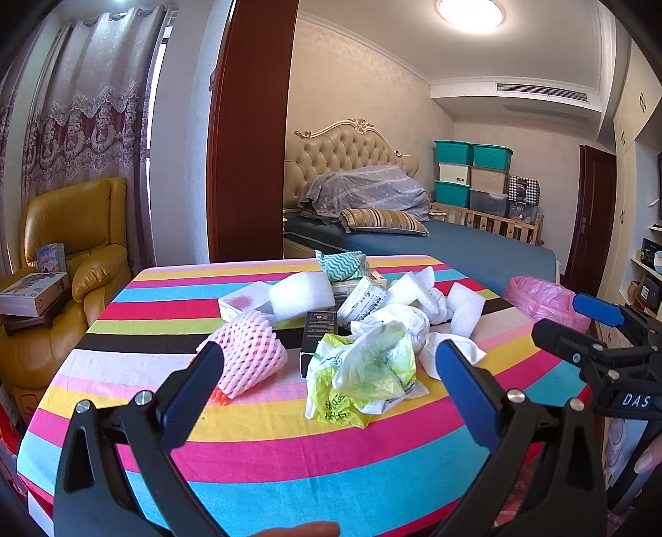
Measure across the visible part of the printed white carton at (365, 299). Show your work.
True span ≈ 7.2 cm
Endpoints: (346, 324), (379, 282)
Span in pixels = √((379 − 346)² + (324 − 282)²) = 53 px
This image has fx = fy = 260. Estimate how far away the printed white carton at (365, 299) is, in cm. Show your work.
Depth = focal length × true span ÷ span in pixels = 260 × 7.2 ÷ 53 = 35.3 cm
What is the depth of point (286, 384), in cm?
25.7
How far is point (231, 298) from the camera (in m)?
0.359
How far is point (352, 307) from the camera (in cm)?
33.7
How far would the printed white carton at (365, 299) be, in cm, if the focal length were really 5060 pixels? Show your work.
Depth = focal length × true span ÷ span in pixels = 5060 × 7.2 ÷ 53 = 687.4 cm
